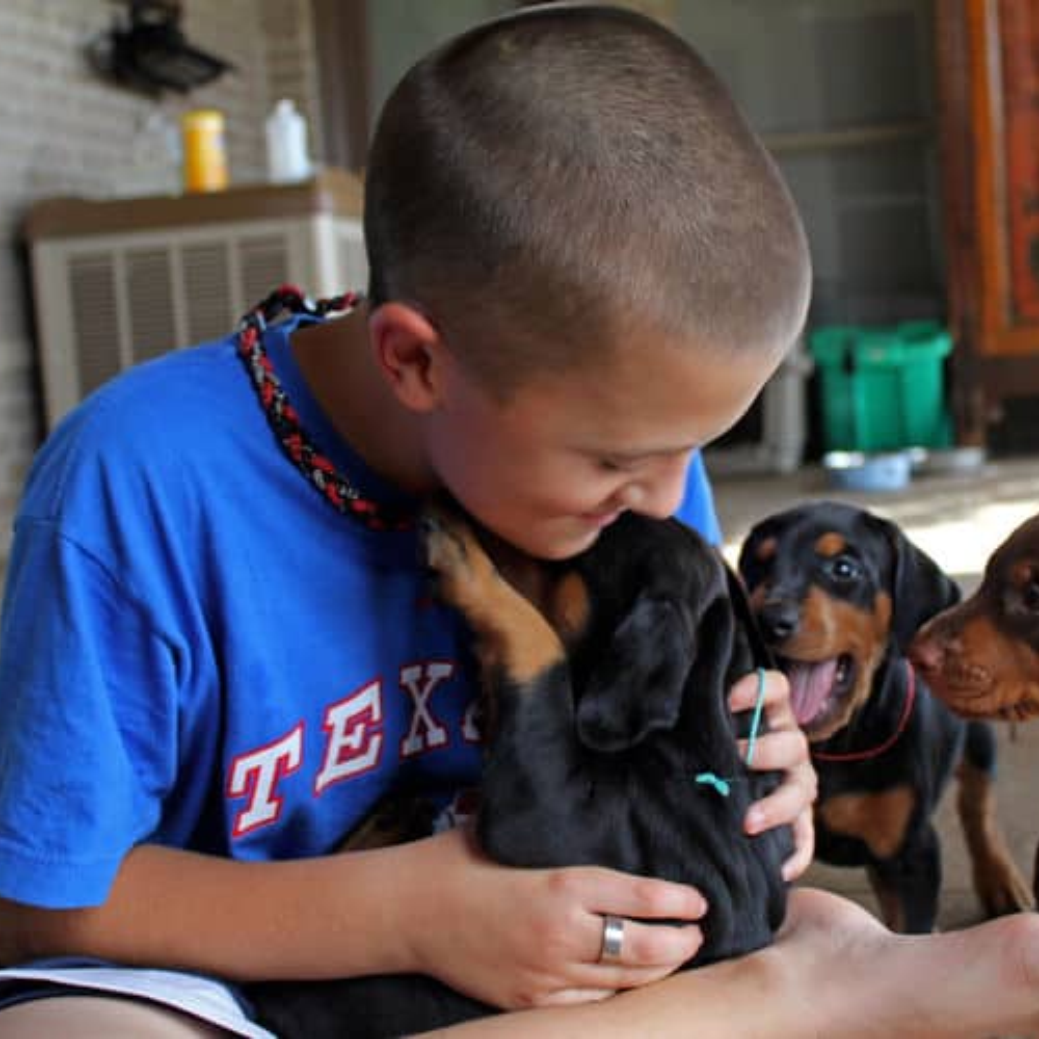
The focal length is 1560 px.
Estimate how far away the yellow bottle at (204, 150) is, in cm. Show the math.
Endpoints: (201, 108), (207, 192)
Actual size ~ 32.9 cm
Size in pixels = sqrt((207 - 201)**2 + (192 - 108)**2) = 84 px
Distance from the camera = focal length * actual size / size in pixels = 1560 * 32.9 / 84 = 611.0 cm
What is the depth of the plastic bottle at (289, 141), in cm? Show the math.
Endpoints: (285, 98), (290, 183)
Actual size ~ 33.3 cm
Size in pixels = sqrt((290 - 285)**2 + (183 - 98)**2) = 85 px
Distance from the camera = focal length * actual size / size in pixels = 1560 * 33.3 / 85 = 611.2 cm
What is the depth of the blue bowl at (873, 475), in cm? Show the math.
Endpoints: (824, 469), (912, 470)
Actual size ~ 36.1 cm
Size in pixels = sqrt((912 - 824)**2 + (470 - 469)**2) = 88 px
Distance from the camera = focal length * actual size / size in pixels = 1560 * 36.1 / 88 = 640.0 cm
